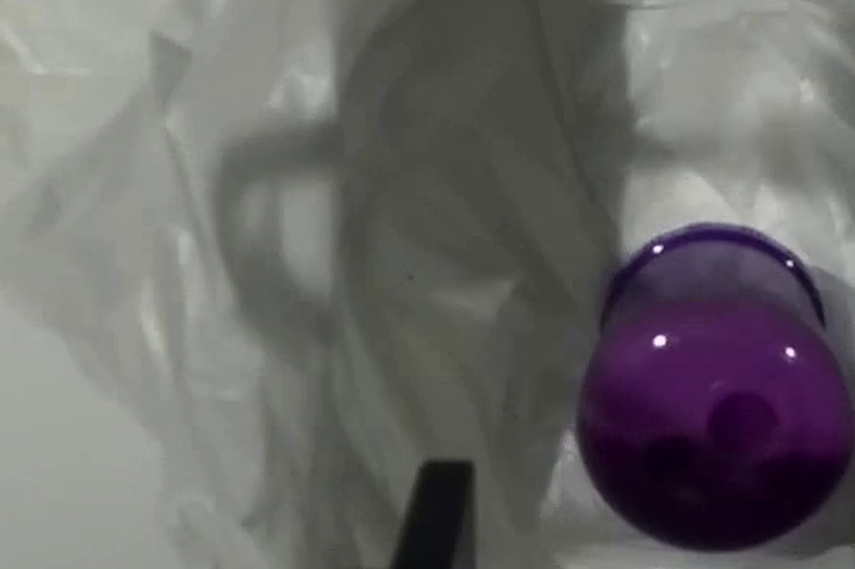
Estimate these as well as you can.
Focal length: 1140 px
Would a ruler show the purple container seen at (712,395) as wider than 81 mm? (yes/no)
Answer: No.
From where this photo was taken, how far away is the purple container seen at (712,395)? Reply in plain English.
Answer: About 183 mm.
